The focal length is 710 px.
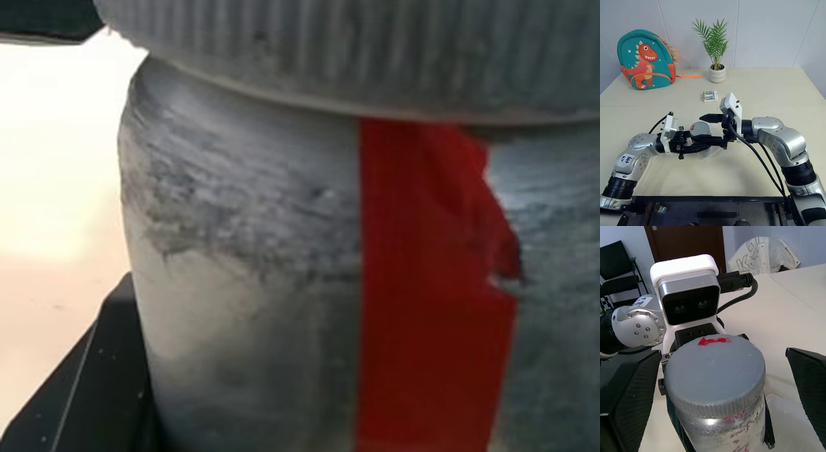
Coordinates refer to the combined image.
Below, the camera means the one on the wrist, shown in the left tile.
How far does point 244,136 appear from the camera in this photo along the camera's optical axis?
54 mm

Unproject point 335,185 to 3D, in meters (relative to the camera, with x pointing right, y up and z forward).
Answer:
(0.003, 0.003, 0.053)

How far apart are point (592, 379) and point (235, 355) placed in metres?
0.028

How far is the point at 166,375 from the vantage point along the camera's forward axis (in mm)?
61

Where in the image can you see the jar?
[395, 398]

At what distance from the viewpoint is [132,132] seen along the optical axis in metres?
0.060

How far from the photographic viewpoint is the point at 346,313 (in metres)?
0.054

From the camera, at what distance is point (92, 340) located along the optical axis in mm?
71

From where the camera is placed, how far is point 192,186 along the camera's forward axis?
56 mm

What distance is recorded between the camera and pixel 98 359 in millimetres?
68

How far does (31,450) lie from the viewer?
60 mm

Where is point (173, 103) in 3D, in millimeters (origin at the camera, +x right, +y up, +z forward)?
(-10, 10, 57)

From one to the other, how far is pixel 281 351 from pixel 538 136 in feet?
0.083
